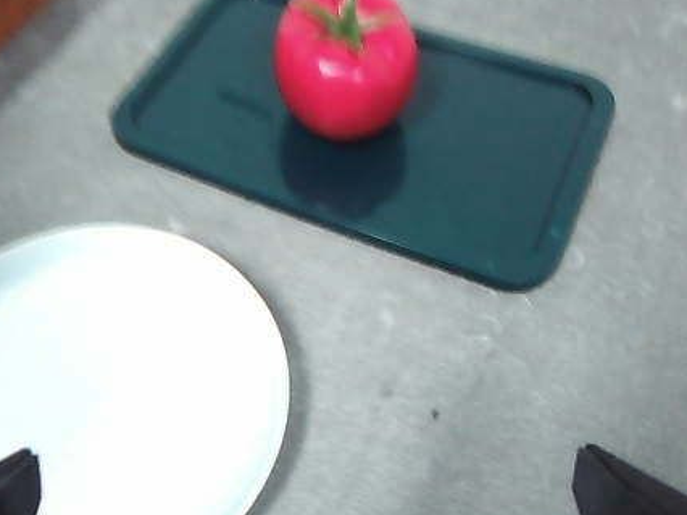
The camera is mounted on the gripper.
### If I want the fingers aimed exactly at the tomato, how do I shift them without going forward?
2.0 centimetres to the right / 5.2 centimetres up

### Does the tray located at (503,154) sit on the left-hand side of the gripper in this picture?
no

### Measure the sideways offset of the plate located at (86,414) from the jaws.
10.2 centimetres to the left

